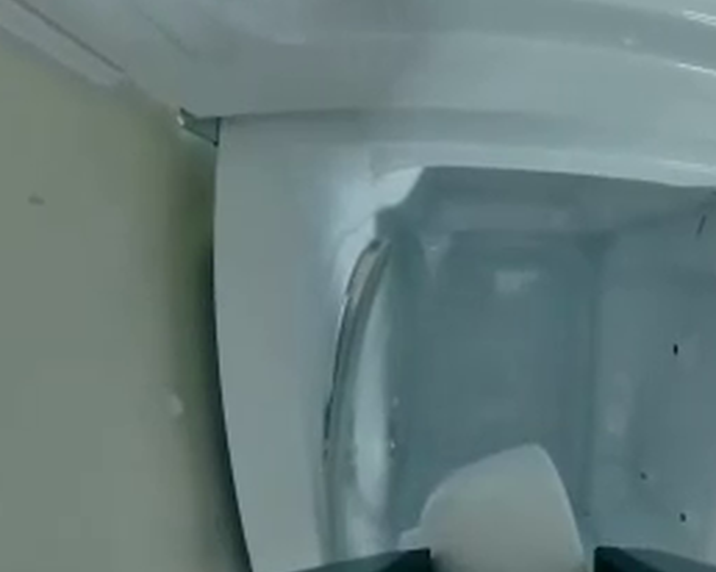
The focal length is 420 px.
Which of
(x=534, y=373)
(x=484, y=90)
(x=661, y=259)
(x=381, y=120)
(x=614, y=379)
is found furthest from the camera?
(x=534, y=373)

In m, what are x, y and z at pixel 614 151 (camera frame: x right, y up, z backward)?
(0.078, 0.046, -0.115)

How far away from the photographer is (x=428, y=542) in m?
0.096

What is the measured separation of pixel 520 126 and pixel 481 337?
286 mm

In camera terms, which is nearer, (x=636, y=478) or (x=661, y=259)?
(x=661, y=259)

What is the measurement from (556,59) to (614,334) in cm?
29.9

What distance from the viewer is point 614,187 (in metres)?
0.218

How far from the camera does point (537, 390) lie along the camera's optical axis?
1.206ft

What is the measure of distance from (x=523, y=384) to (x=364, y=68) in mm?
344

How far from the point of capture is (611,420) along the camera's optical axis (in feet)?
1.010

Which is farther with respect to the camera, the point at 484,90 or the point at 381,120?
the point at 381,120

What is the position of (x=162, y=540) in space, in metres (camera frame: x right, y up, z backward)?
(-0.072, -0.081, -0.132)

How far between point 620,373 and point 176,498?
1.058ft

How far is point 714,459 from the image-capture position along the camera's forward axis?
5.98 inches

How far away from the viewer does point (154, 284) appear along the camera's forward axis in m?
0.143

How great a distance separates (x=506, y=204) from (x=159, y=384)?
0.863ft

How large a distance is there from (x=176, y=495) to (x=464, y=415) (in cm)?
29.6

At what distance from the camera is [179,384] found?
0.151 metres

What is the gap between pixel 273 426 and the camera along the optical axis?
5.62 inches

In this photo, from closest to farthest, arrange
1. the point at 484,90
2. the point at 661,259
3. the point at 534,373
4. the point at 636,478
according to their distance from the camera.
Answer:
the point at 484,90 → the point at 661,259 → the point at 636,478 → the point at 534,373

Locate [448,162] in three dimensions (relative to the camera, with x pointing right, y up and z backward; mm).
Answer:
(29, 43, -141)

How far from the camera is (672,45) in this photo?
68 millimetres

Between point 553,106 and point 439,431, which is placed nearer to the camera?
point 553,106
